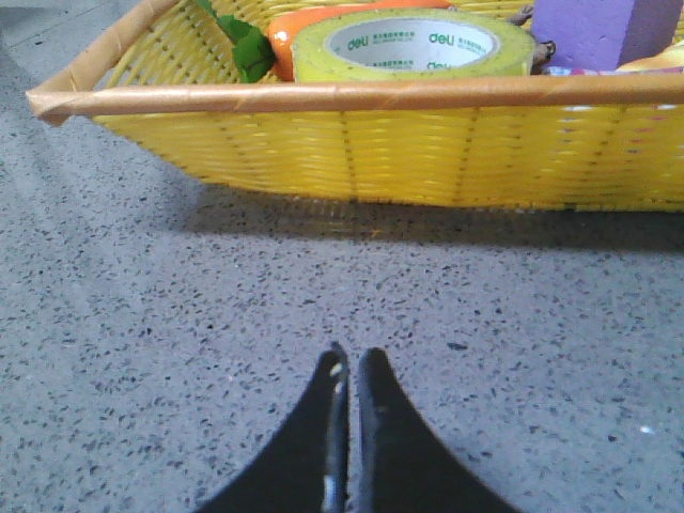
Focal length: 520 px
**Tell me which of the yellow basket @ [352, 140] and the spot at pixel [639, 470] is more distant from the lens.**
I'd go with the yellow basket @ [352, 140].

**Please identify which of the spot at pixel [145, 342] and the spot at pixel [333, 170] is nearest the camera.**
The spot at pixel [145, 342] is closest.

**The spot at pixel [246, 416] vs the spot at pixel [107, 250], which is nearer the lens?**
Closer: the spot at pixel [246, 416]

